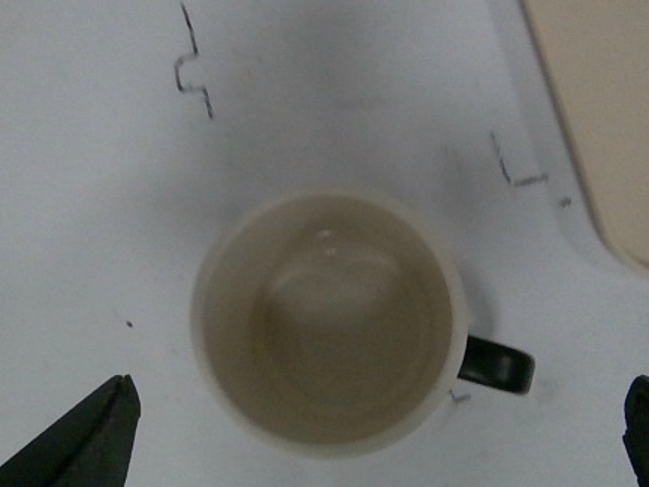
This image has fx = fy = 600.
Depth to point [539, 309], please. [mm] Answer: It's roughly 278 mm from the lens.
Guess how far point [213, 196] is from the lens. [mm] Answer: Approximately 304 mm.
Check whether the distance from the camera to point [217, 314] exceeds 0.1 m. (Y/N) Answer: Y
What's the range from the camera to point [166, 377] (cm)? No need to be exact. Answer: That's 28 cm.
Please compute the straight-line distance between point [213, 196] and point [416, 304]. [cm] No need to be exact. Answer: ~12 cm
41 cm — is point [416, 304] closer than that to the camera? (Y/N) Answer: Y
